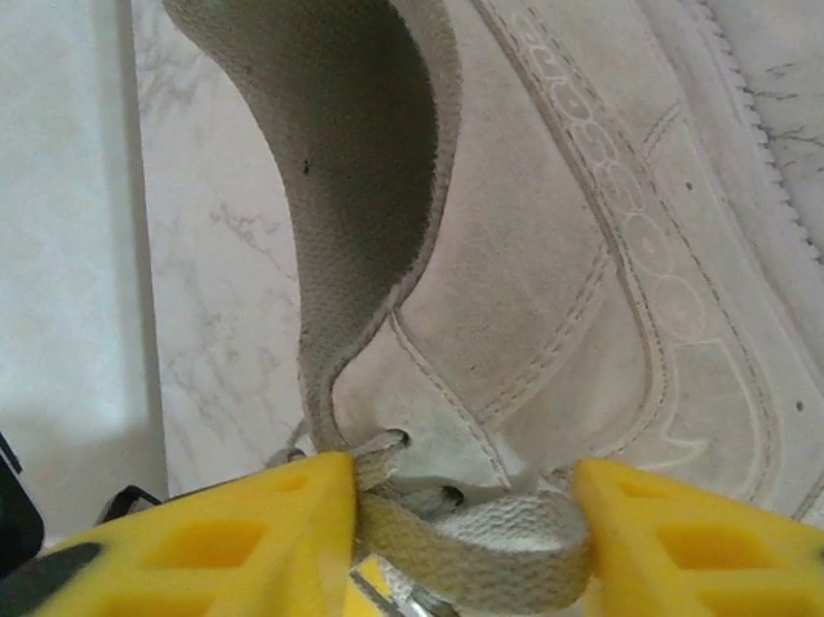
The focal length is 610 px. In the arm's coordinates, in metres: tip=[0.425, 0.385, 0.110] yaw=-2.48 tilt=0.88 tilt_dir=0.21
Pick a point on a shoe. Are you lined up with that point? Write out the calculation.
Shoe: pixel (666, 356)
Spot straight below the gripper: (470, 484)
Offset right in the picture ≈ 0.016 m
Offset up in the picture ≈ 0.019 m
Picture right, in the arm's axes = (cos(yaw), sin(yaw)) = (cos(-2.48), sin(-2.48)) = (-0.789, -0.614)
Picture up, in the arm's axes = (-sin(yaw), cos(yaw)) = (0.614, -0.789)
Move = offset right × picture right + offset up × picture up = 0.016 × (-0.789, -0.614) + 0.019 × (0.614, -0.789) = (-0.001, -0.025) m
Goal = tip + move = (0.425, 0.385) + (-0.001, -0.025) = (0.424, 0.360) m
Length of the move = √((-0.001)² + (-0.025)²) = 0.025 m
Lined up (within 0.02 m)? 0.025 ≥ 0.02, so no
